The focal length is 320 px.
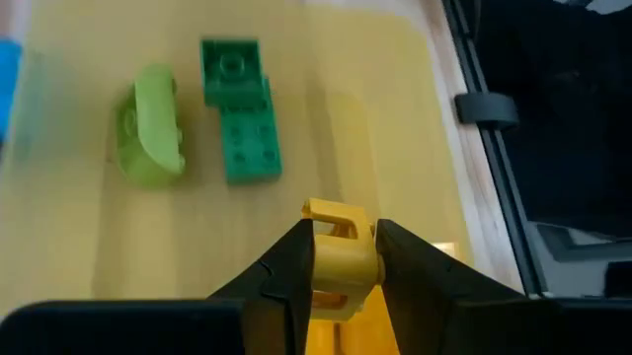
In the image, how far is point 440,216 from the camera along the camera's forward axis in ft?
0.74

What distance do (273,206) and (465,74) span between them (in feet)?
0.67

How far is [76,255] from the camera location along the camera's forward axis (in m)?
0.16

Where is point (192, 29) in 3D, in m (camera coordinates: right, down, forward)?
(-0.087, -0.104, 0.218)

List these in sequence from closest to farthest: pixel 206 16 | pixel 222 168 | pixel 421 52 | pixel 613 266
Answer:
pixel 222 168 < pixel 206 16 < pixel 421 52 < pixel 613 266

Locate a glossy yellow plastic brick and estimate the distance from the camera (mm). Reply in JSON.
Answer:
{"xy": [337, 258], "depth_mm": 89}

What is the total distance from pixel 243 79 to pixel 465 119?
0.577ft

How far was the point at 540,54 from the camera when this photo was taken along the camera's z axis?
0.58m

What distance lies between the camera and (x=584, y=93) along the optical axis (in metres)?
0.55

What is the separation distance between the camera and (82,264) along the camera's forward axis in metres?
0.16

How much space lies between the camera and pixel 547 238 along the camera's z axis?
0.75m

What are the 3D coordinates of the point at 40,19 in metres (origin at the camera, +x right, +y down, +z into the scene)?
(-0.169, -0.099, 0.193)

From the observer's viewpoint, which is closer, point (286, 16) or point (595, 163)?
point (286, 16)

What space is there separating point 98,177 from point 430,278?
18.3 centimetres

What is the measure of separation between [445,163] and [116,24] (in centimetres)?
24.6

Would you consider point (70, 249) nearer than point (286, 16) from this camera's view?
Yes

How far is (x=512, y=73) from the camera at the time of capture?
0.60 m

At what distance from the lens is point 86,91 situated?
0.19 meters
